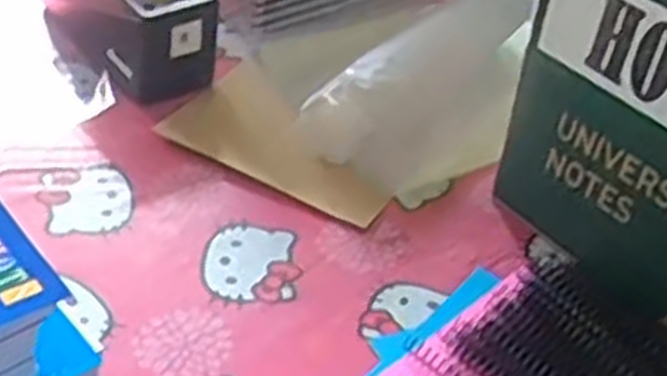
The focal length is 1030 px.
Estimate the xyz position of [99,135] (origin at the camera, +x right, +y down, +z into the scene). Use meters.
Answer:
(-0.197, -0.044, 0.854)

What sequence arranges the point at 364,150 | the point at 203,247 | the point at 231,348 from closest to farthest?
the point at 231,348, the point at 203,247, the point at 364,150

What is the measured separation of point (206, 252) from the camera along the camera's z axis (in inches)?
29.88

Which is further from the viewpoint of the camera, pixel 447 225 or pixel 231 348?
pixel 447 225

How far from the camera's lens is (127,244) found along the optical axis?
75.5 cm

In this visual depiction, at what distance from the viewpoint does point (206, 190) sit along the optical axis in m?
0.813

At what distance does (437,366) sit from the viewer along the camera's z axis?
698 millimetres

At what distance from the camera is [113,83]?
896 millimetres

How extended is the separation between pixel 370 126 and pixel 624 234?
8.49 inches

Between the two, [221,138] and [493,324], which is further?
[221,138]

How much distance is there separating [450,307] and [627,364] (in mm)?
129

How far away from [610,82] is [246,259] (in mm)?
287

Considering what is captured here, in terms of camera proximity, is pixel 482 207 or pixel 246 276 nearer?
pixel 246 276

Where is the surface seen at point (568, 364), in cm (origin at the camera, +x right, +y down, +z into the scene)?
(15.2, 11.5, 68.2)

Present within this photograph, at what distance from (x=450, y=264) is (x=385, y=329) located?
0.338ft

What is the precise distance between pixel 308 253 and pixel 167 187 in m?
0.127

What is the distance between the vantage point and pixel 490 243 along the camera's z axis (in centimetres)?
81.2

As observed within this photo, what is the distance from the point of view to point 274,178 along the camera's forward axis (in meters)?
0.876

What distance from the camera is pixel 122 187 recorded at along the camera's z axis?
2.612 ft

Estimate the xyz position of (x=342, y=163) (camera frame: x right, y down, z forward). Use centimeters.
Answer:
(0.7, -2.0, 85.3)

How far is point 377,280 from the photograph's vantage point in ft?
2.489

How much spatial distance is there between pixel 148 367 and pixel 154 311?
51 millimetres

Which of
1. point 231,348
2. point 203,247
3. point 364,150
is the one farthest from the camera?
point 364,150
